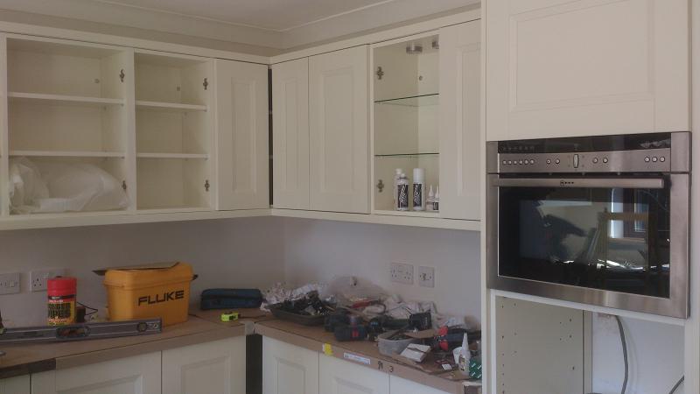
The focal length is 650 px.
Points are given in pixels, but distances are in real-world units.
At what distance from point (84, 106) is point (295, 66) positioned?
1.04 meters

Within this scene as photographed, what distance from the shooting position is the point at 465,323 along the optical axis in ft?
9.70

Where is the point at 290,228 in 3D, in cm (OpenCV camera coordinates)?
(-36, 19, 404)

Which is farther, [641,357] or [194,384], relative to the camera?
[194,384]

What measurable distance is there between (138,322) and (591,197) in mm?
2028

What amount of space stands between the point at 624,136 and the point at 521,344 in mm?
789

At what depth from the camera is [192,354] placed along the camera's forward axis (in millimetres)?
2998

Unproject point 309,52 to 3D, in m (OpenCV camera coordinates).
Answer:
(-0.20, -0.70, 3.20)

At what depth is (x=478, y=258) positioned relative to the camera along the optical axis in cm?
296

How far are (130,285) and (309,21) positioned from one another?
166 centimetres

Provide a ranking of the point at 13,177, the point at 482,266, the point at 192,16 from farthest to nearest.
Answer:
the point at 192,16, the point at 13,177, the point at 482,266

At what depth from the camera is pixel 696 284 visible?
1.63 meters

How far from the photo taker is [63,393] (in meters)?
2.62

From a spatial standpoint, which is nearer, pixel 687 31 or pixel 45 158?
pixel 687 31

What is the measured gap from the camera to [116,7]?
126 inches

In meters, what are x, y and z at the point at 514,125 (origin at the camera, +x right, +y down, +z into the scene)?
(0.50, -0.22, 2.01)

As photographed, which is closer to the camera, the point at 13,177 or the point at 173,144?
the point at 13,177

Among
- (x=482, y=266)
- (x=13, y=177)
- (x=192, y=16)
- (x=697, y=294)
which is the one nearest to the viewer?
(x=697, y=294)

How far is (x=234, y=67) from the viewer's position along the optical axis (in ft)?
10.9

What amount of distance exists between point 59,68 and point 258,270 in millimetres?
1581

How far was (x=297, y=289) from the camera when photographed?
142 inches

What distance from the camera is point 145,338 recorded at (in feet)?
9.42

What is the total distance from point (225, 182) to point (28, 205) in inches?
35.8
